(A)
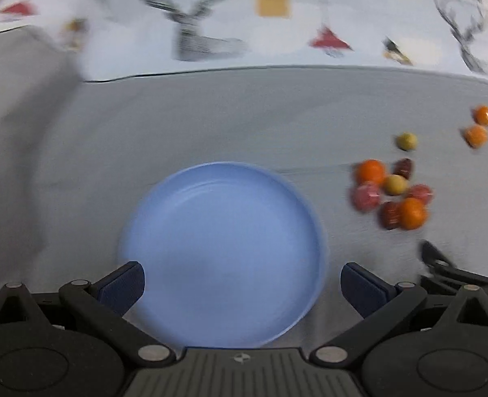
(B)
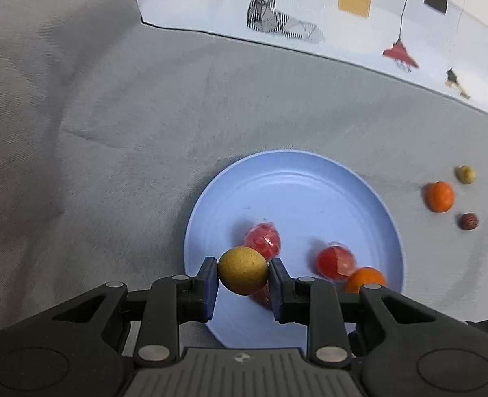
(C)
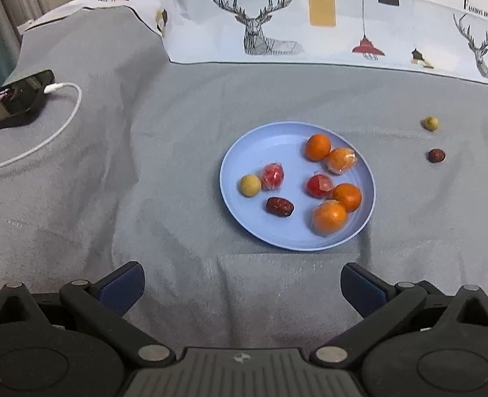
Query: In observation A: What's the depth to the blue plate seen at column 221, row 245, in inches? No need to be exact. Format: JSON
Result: {"answer_in": 12}
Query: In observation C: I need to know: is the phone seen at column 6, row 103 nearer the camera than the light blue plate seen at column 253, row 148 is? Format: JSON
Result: {"answer": true}
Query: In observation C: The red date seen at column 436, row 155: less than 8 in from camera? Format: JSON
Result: {"answer": false}
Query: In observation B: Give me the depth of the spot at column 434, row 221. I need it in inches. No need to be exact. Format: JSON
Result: {"answer_in": 12}
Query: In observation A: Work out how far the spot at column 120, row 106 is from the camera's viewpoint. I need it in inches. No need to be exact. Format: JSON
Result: {"answer_in": 15}
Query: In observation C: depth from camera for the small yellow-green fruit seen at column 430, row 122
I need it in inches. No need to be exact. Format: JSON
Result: {"answer_in": 17}
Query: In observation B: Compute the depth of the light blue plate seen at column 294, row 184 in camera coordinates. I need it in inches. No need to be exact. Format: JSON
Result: {"answer_in": 11}
